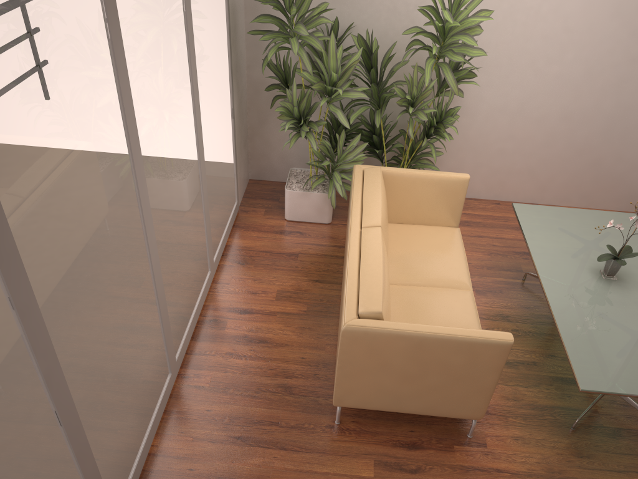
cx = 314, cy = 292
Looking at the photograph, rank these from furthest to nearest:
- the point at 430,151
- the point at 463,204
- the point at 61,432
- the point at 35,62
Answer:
1. the point at 430,151
2. the point at 463,204
3. the point at 61,432
4. the point at 35,62

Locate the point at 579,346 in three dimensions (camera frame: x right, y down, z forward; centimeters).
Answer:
(147, 30, 305)

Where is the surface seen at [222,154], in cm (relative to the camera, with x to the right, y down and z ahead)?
(-70, -105, 416)

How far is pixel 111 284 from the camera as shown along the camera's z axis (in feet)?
7.67

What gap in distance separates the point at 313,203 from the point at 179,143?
1848mm

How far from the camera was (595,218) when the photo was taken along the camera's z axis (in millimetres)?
4118

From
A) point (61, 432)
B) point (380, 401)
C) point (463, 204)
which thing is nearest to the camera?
point (61, 432)

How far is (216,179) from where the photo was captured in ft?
13.3

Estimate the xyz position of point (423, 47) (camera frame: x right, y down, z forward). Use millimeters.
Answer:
(764, -1714, 3848)

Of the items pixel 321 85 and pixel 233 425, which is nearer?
pixel 233 425

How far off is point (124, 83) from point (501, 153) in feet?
12.5

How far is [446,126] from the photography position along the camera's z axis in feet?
14.5

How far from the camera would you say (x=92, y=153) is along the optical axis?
205 centimetres

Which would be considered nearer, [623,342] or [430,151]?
[623,342]

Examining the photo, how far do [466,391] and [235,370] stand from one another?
1447 mm

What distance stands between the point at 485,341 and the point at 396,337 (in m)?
0.44

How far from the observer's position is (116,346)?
96.6 inches

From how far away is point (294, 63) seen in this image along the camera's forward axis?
15.5ft

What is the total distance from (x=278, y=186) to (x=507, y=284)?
2362 millimetres

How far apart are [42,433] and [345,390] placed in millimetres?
1606

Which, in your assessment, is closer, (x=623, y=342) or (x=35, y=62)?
(x=35, y=62)

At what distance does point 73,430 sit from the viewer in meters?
2.08

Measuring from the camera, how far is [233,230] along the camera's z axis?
4766 millimetres
